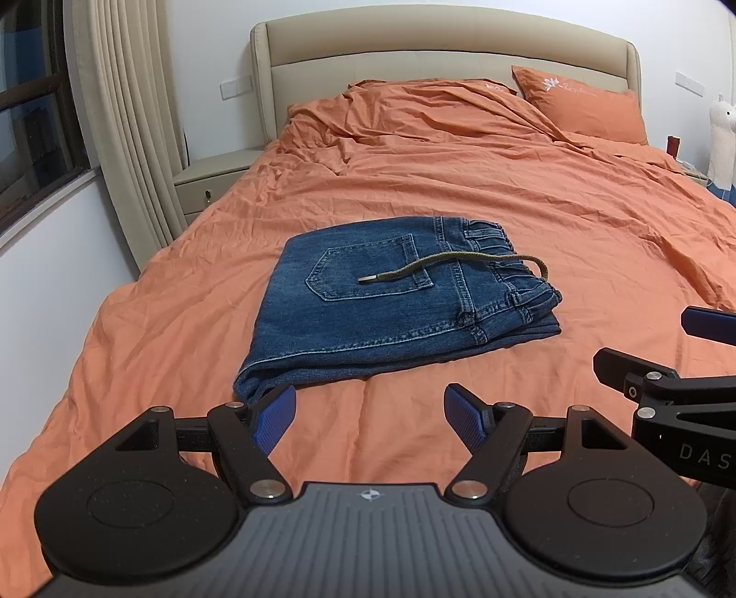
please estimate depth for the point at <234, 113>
Close to 53.6 in.
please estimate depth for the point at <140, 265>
Close to 43.4 in.
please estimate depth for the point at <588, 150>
Close to 36.4 in.
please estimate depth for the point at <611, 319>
Close to 13.9 in.
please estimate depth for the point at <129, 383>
Close to 11.6 in.
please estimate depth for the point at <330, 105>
Close to 43.4 in.
